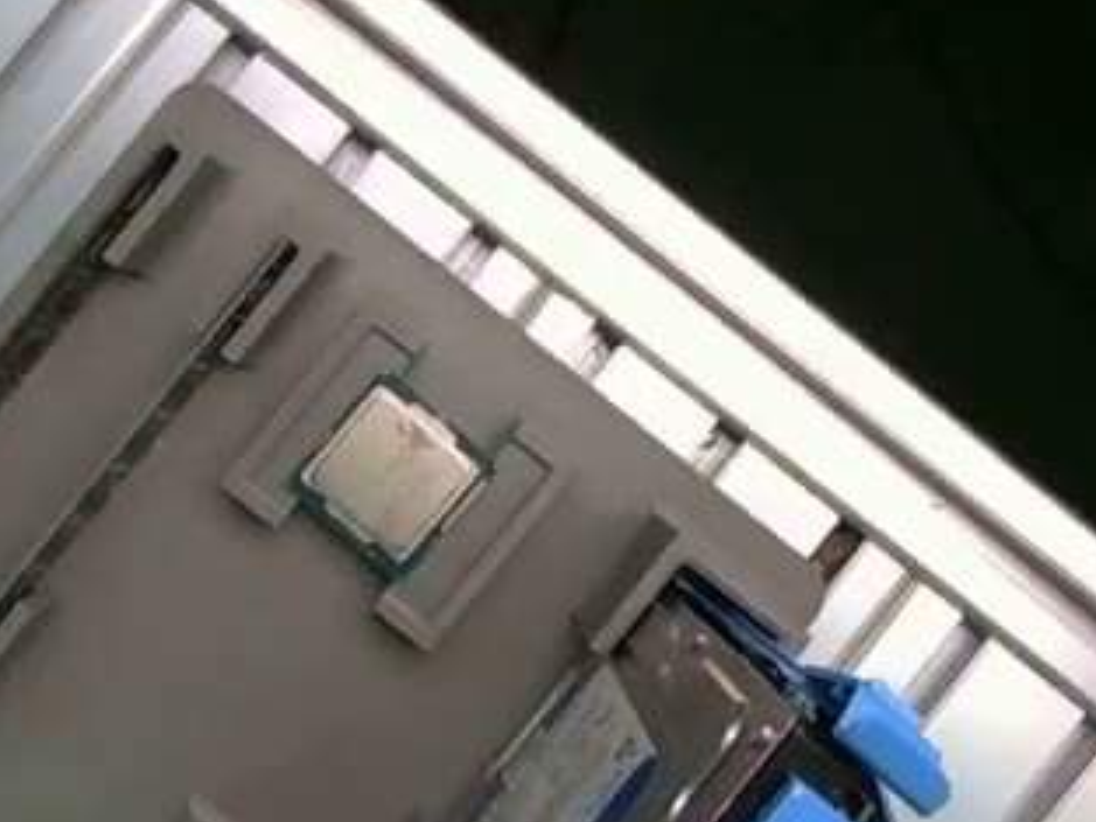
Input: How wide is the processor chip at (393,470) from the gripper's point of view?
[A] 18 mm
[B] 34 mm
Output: [B] 34 mm
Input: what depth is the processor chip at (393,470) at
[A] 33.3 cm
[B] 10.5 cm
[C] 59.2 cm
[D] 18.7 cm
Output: [A] 33.3 cm
